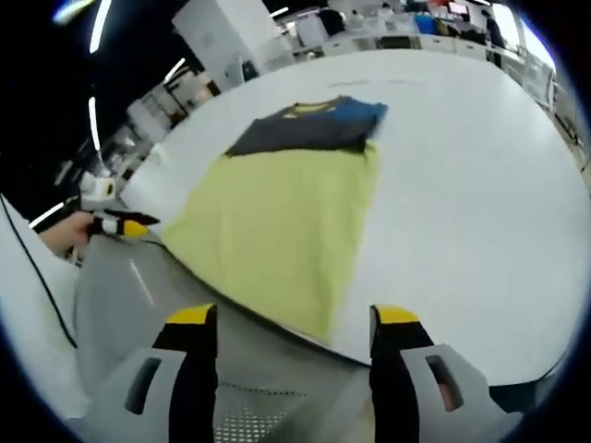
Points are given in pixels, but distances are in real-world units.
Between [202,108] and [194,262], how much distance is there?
1601 millimetres

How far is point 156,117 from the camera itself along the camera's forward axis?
5435 mm

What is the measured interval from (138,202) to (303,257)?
80.4 cm

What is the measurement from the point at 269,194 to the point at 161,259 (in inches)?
10.04

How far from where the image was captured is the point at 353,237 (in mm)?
184

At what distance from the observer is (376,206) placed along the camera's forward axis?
19.6 cm

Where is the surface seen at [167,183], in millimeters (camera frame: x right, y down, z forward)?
(-409, -128, 544)

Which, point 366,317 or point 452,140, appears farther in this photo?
point 452,140

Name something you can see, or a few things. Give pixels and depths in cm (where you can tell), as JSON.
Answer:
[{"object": "template", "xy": [277, 225], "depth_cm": 23.5}, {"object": "counter", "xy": [479, 221]}]

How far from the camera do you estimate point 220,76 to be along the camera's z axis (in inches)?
97.52

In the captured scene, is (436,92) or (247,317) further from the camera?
(436,92)

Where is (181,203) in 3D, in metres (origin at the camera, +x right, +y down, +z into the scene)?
(-0.255, -0.043, 0.400)

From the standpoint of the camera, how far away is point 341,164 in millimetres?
249

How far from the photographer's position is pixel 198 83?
5459 millimetres

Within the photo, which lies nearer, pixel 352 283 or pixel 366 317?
pixel 366 317

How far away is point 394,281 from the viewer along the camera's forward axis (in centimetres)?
14.7

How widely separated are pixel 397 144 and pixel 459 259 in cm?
17.8

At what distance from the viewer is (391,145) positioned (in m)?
0.23
